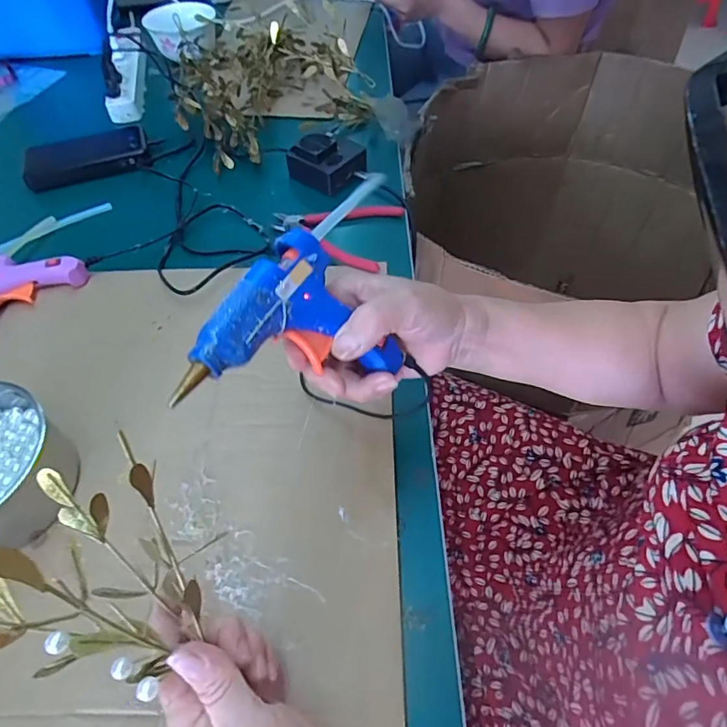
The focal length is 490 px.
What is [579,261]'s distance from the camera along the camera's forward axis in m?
1.120

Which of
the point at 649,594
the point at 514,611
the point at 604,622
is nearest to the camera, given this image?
the point at 649,594

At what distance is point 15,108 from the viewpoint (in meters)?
0.829

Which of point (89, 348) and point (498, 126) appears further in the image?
point (498, 126)

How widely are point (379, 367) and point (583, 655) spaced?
0.280 metres

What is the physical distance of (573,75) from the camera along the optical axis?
89.9 centimetres

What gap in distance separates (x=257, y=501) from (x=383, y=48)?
1.065 metres

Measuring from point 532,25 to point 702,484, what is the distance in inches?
37.24

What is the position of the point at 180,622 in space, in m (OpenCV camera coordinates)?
(-0.101, 0.143, 0.270)

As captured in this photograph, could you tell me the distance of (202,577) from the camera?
1.146ft

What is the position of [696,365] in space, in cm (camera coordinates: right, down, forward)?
(24.1, 0.1, 35.5)

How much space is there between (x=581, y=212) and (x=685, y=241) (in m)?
0.224

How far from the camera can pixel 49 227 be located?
2.028ft

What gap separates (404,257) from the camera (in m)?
0.616

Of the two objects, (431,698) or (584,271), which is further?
(584,271)

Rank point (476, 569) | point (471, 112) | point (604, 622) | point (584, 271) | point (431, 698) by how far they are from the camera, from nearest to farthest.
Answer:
point (431, 698)
point (604, 622)
point (476, 569)
point (471, 112)
point (584, 271)

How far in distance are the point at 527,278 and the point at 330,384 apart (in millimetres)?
1005

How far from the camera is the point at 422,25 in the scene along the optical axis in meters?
1.011

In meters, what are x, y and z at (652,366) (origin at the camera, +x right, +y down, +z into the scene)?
(0.216, 0.002, 0.366)

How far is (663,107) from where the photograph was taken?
932 millimetres

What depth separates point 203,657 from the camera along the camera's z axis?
0.779 feet

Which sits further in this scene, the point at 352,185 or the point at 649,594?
the point at 352,185

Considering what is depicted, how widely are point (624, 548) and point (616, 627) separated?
55mm
